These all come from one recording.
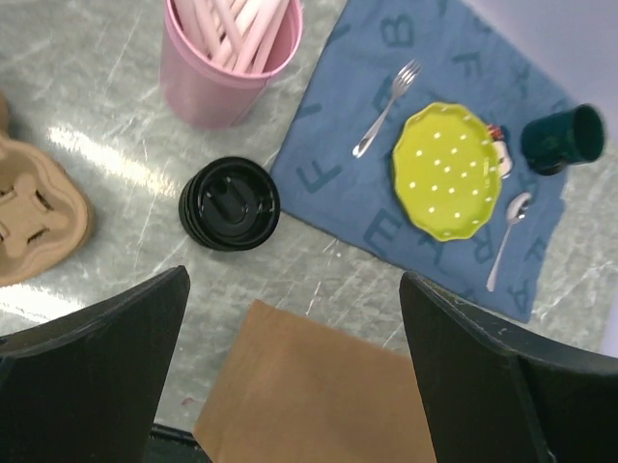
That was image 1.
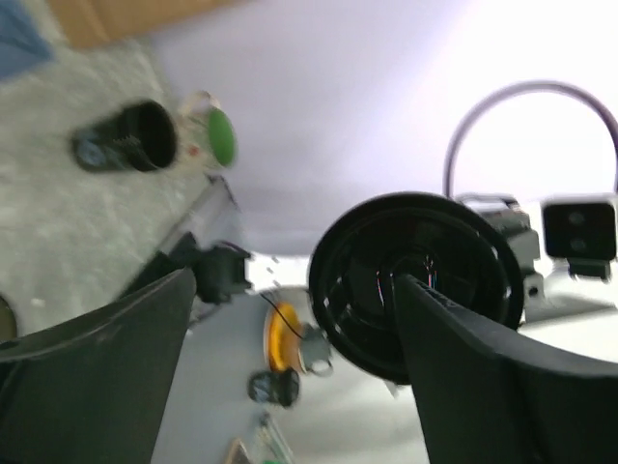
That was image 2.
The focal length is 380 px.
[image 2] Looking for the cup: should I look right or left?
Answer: Left.
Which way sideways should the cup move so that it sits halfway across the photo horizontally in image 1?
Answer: Left.
